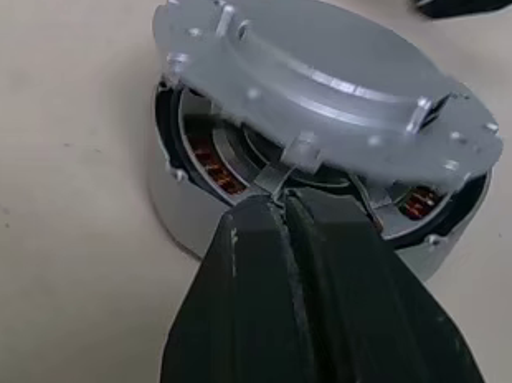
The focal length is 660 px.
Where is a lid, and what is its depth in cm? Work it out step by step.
Position in the image: (331, 85)
Endpoints: (153, 22), (495, 158)
Apparent size = √((495 − 153)² + (158 − 22)²) = 368 px
Actual size ≈ 7.5 cm
Depth = focal length × actual size / apparent size = 660 × 7.5 / 368 = 13.5 cm
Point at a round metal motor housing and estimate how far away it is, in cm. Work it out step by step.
Position in the image: (286, 89)
Endpoints: (154, 115), (499, 150)
Apparent size = √((499 − 154)² + (150 − 115)²) = 347 px
Actual size ≈ 7.2 cm
Depth = focal length × actual size / apparent size = 660 × 7.2 / 347 = 13.7 cm
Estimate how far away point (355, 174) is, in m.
0.12
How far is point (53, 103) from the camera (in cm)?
17.0
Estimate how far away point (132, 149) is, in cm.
16.4
